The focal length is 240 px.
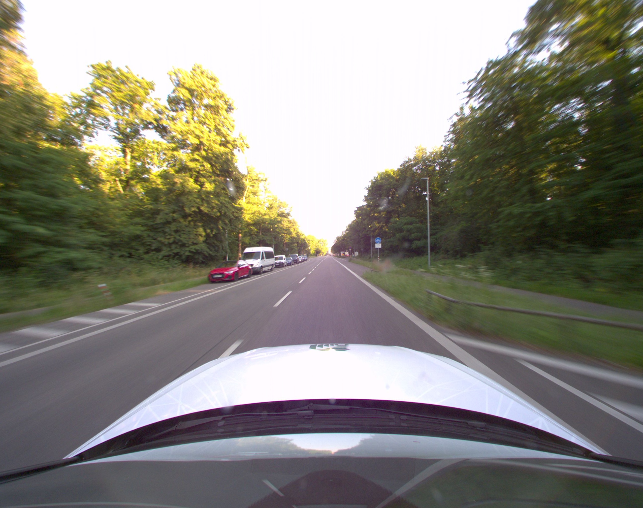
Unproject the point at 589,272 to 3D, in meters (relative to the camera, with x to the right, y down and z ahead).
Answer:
(9.99, 0.75, 9.13)

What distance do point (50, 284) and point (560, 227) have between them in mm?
25749

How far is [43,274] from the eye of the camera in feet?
41.3

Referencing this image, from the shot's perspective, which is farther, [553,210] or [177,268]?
[177,268]

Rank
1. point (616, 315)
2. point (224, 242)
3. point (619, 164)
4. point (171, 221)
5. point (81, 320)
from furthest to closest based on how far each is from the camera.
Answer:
1. point (224, 242)
2. point (171, 221)
3. point (619, 164)
4. point (81, 320)
5. point (616, 315)

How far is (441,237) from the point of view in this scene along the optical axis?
24.6 m

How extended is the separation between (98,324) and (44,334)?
876mm

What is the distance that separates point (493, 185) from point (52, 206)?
23453mm

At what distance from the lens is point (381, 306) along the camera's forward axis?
6659 millimetres

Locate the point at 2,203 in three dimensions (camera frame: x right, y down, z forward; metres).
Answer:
(-15.30, -2.30, 11.36)

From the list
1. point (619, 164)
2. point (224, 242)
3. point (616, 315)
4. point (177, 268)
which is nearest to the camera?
point (616, 315)

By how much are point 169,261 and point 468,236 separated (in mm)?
25476

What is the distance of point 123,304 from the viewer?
8.72m

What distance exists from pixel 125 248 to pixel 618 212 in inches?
1252

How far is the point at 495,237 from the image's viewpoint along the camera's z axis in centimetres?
1711

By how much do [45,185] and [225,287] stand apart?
9.59 m

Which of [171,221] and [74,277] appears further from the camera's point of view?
[171,221]

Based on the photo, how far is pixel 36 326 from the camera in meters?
6.18

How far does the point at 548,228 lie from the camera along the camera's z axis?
14.4 m

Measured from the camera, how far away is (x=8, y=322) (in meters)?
6.82

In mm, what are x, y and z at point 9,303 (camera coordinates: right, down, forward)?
(-11660, 1858, 8848)

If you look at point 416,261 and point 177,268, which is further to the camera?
point 416,261

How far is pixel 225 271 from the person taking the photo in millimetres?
15582
